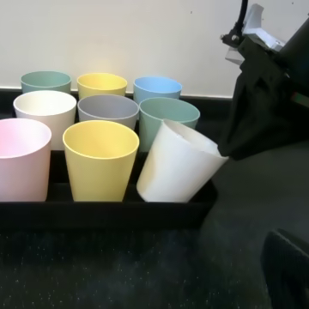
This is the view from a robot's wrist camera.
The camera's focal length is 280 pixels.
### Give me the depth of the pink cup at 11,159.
23.5 cm

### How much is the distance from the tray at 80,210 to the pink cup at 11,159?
8.0 cm

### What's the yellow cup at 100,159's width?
6.3 cm

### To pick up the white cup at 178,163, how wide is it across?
6.3 cm

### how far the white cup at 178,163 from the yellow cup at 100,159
7.3 cm

